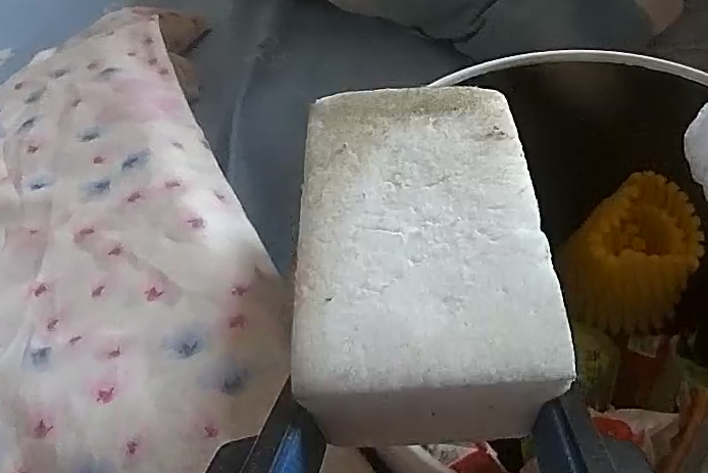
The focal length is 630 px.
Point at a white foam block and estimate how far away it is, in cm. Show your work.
Position in the image: (428, 296)
Endpoints: (296, 274), (550, 256)
Size in pixels = sqrt((550 - 296)**2 + (274 - 256)**2) = 255 px
Physical size ~ 4.7 cm
Depth = focal length * physical size / size in pixels = 630 * 4.7 / 255 = 11.6 cm
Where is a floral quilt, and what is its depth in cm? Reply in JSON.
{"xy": [20, 311], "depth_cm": 21.1}
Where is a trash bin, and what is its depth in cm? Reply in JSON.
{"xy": [598, 116], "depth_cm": 26.9}
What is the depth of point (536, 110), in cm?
26.7
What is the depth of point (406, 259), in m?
0.115
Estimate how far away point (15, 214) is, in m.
0.251
